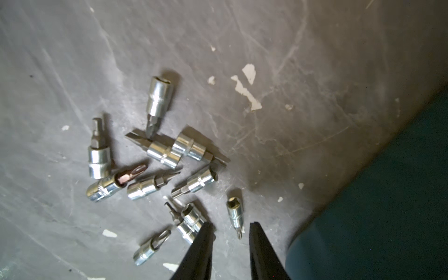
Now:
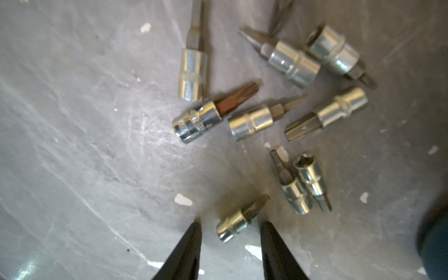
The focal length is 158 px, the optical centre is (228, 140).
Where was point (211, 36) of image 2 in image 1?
[113, 133]
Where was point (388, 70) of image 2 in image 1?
[236, 154]
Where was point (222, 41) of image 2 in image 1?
[121, 136]
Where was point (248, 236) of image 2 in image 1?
[164, 257]
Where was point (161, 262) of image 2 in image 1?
[100, 278]
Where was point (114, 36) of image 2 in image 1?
[43, 131]
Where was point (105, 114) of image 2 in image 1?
[42, 178]
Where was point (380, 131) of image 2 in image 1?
[242, 188]
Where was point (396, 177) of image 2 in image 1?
[260, 216]
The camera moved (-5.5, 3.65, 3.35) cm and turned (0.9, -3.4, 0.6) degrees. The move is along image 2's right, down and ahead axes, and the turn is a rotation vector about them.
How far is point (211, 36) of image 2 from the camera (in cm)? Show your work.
In image 1: (113, 133)
Lens distortion: small, but non-square pixels can throw off triangulation
Estimated depth ≈ 6.2 cm
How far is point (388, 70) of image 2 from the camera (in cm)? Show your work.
In image 1: (236, 154)
Lens distortion: small, but non-square pixels can throw off triangulation
Estimated depth ≈ 6.5 cm
